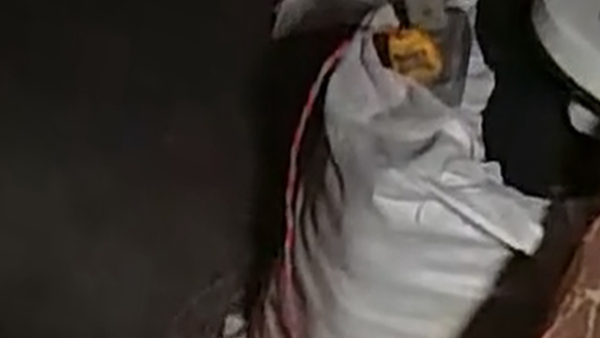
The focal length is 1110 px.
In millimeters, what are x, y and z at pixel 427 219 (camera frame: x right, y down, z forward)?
(97, 39, 873)

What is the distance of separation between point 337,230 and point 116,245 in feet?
1.872

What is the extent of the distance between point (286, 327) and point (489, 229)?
0.877 ft

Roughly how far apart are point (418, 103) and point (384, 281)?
14.8cm

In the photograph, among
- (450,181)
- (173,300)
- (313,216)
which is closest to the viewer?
(450,181)

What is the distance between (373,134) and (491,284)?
0.530 ft

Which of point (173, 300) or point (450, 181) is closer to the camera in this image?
point (450, 181)

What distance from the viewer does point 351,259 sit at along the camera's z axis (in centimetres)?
93.3

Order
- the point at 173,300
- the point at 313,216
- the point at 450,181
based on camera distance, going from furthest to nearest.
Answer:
the point at 173,300, the point at 313,216, the point at 450,181

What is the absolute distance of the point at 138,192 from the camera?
1.419 m

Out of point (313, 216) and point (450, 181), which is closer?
point (450, 181)

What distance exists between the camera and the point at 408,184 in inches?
33.91

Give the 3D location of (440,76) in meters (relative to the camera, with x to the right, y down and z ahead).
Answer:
(0.112, -0.074, 0.930)

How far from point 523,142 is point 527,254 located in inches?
4.77

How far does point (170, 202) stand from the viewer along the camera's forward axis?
1.397 m

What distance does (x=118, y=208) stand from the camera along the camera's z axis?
143.0 centimetres

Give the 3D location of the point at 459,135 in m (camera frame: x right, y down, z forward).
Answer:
(0.122, -0.025, 0.891)

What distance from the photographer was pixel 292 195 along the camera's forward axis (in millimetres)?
952

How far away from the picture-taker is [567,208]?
2.759 ft

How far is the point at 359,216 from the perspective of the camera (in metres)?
0.901

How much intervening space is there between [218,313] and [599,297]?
75.4cm

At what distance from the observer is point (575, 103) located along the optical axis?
0.913 m
